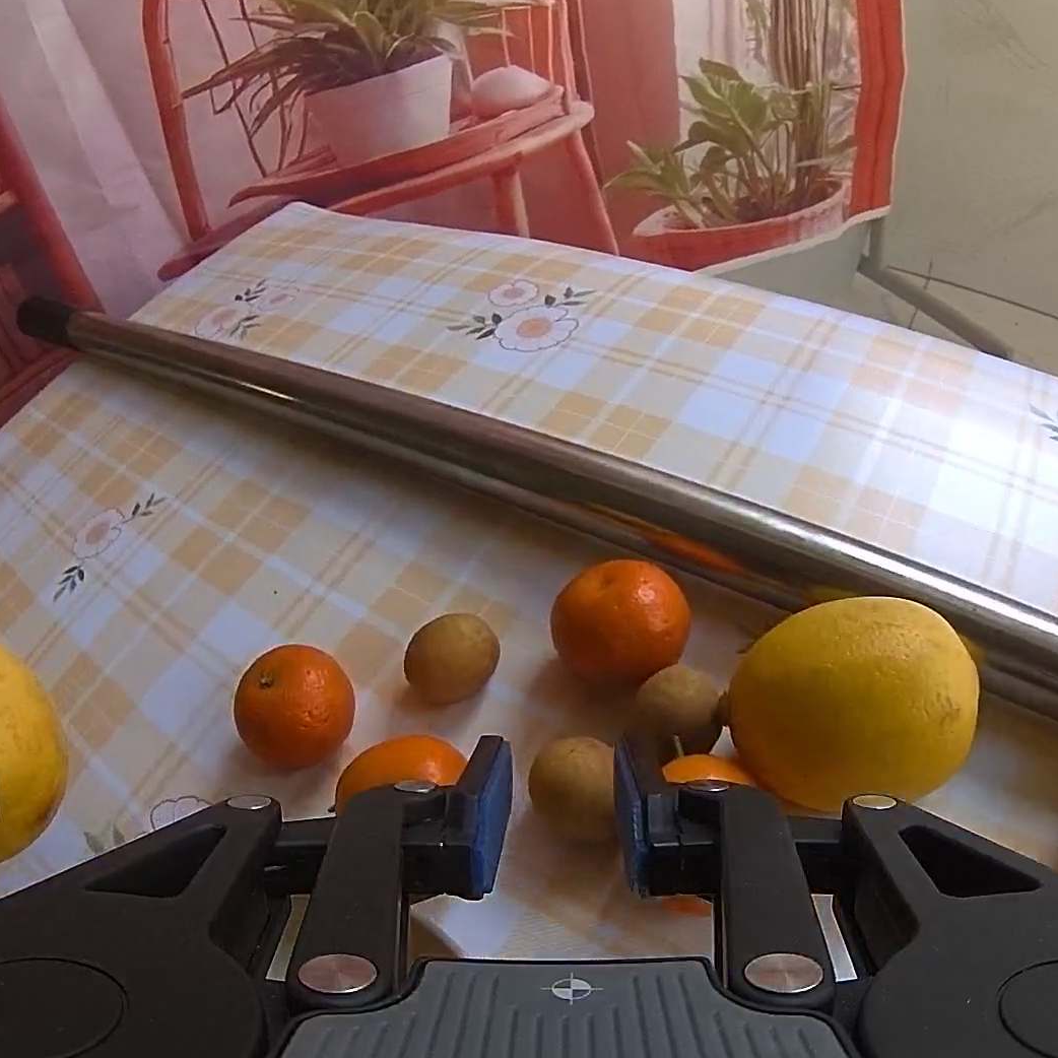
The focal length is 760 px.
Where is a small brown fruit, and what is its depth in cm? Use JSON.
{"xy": [453, 654], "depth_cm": 22.0}
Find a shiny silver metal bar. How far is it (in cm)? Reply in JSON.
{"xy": [1045, 663], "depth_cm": 18.0}
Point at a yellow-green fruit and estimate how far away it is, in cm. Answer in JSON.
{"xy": [859, 696], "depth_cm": 16.1}
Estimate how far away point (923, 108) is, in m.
0.918
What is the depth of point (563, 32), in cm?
62.2
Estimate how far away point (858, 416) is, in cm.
28.7
